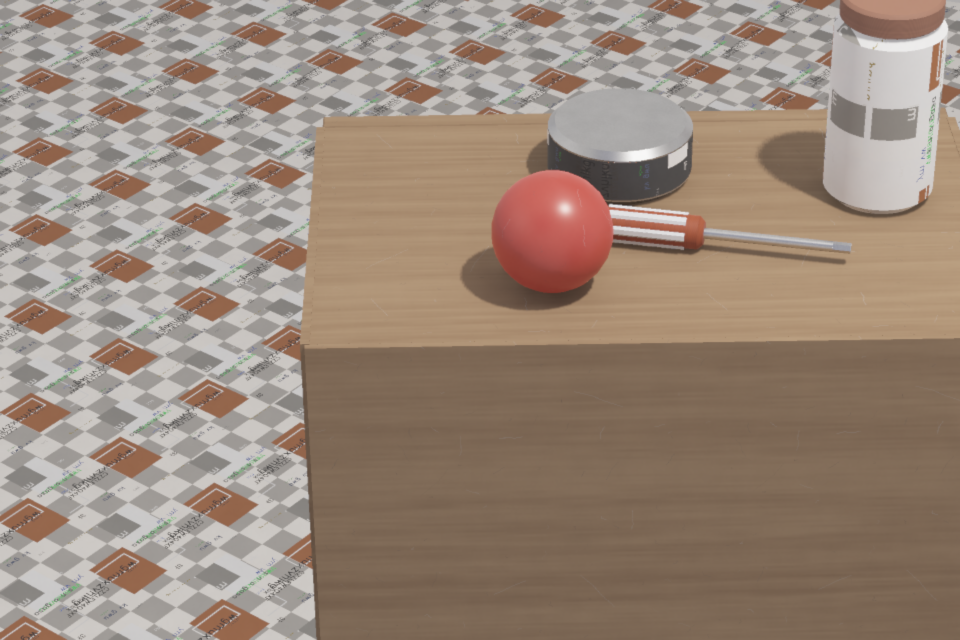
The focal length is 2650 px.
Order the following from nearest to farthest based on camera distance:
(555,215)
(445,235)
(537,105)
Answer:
1. (555,215)
2. (445,235)
3. (537,105)

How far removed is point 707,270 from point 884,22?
0.548 ft

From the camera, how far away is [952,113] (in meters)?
4.58

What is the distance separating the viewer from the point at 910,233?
4.936ft

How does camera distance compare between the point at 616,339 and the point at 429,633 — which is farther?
the point at 429,633

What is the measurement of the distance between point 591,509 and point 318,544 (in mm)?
154

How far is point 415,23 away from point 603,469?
348.8cm

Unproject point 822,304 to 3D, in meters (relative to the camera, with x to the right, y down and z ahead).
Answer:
(0.187, -0.008, 1.443)

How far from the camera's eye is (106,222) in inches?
169.21

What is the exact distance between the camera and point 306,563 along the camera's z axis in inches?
139.75

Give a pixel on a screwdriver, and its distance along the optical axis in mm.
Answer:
(695,232), 1478 mm

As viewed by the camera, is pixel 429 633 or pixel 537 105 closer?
pixel 429 633

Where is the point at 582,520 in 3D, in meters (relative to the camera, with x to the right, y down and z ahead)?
(0.057, 0.112, 1.477)

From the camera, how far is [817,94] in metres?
4.64

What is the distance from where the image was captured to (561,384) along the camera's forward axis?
142.7 cm

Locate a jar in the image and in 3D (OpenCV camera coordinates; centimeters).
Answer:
(884,103), at (22.6, -12.1, 147.7)

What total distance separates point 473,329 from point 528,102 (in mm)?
3224

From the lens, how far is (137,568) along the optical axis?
3.54 m

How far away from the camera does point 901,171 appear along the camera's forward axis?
1.50 meters
